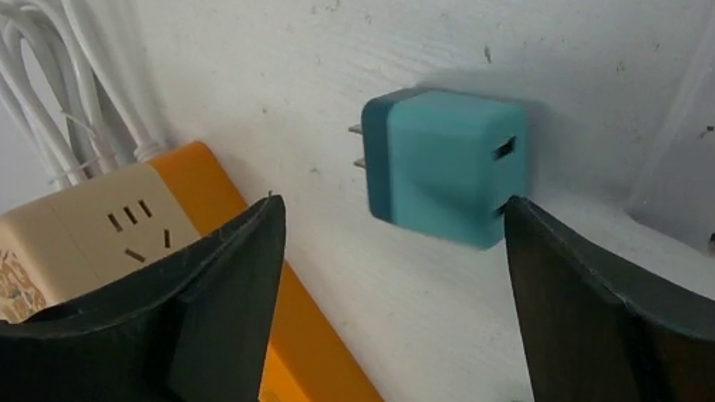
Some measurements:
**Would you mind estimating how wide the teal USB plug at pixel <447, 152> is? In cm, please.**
about 5.0 centimeters

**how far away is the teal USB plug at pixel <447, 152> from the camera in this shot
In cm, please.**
about 15.5 centimeters

